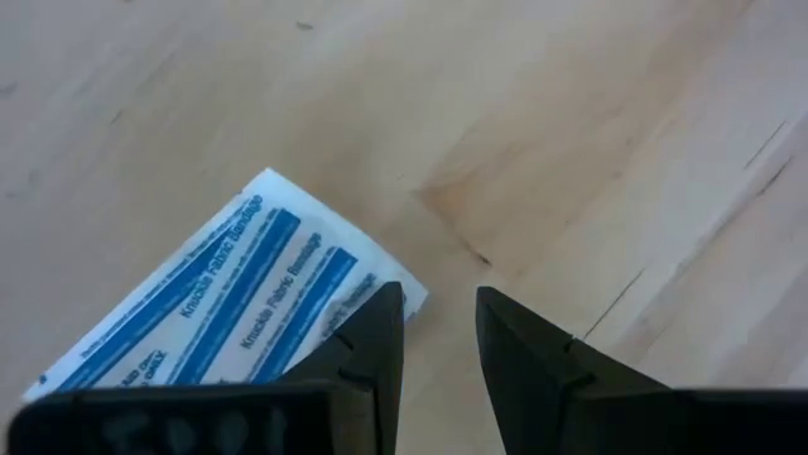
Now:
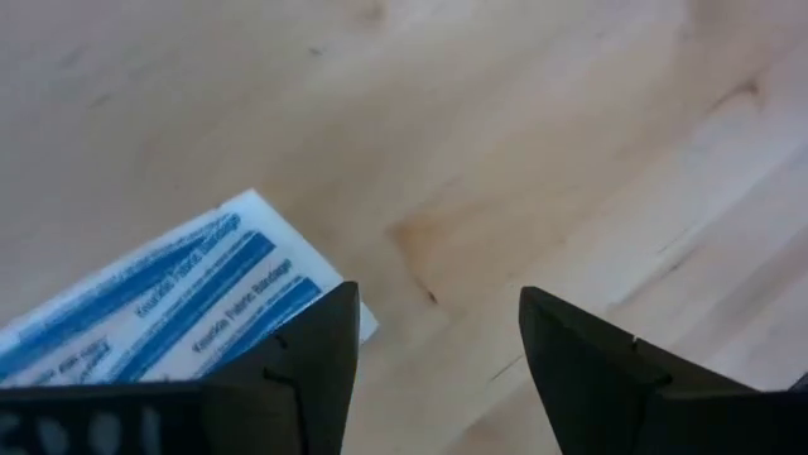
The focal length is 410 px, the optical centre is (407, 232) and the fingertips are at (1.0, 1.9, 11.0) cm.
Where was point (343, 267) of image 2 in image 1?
[379, 235]
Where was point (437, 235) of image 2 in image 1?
[472, 189]
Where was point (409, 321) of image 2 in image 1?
[462, 288]
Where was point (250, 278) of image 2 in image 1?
[284, 260]
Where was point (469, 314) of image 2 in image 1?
[528, 272]
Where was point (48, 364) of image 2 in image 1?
[113, 380]
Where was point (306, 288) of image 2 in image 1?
[341, 261]
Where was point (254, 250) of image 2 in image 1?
[282, 229]
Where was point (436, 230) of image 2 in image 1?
[469, 184]
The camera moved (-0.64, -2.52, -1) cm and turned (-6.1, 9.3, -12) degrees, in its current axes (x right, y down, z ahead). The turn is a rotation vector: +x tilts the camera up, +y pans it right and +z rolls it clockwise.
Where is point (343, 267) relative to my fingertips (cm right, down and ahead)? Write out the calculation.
Match in image 1: (379, 235)
Lens distortion: small
Corrected for the turn = (379, 235) rotated by (6.1, -9.3, 12) degrees = (315, 178)
Disparity in y = 178 - 267 = -89 px
Pixels from centre = 178 - 232 = -54 px
Depth = (focal length × move down - pixels from centre × move ahead) / disparity = (410 × (-2.52) - (-54) × (-1)) / (-89) = (-1033.2 - 54) / (-89) = -1087.2 / (-89) = 12.2 cm
Right of the camera = (x - centre x) × depth / focal length = (343 - 407) × 12.2 / 410 = -1.9 cm
Down from the camera = (y - centre y) × depth / focal length = (267 - 232) × 12.2 / 410 = 1.0 cm
Offset = (right, down, depth) - fingertips = (-1.9, 1.0, 12.2) - (1.0, 1.9, 11.0) = (-2.9, -0.9, 1.2) cm
Would the fingertips close on that exact spot? maybe
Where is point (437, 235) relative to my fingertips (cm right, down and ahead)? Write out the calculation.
Match in image 1: (472, 189)
Lens distortion: small
Corrected for the turn = (472, 189) rotated by (6.1, -9.3, 12) degrees = (418, 153)
Disparity in y = 153 - 235 = -82 px
Pixels from centre = 153 - 232 = -79 px
Depth = (focal length × move down - pixels from centre × move ahead) / disparity = (410 × (-2.52) - (-79) × (-1)) / (-82) = (-1033.2 - 79) / (-82) = -1112.2 / (-82) = 13.6 cm
Right of the camera = (x - centre x) × depth / focal length = (437 - 407) × 13.6 / 410 = 1.0 cm
Down from the camera = (y - centre y) × depth / focal length = (235 - 232) × 13.6 / 410 = 0.1 cm
Offset = (right, down, depth) - fingertips = (1.0, 0.1, 13.6) - (1.0, 1.9, 11.0) = (0.0, -1.8, 2.6) cm
Would the fingertips close on that exact spot? no
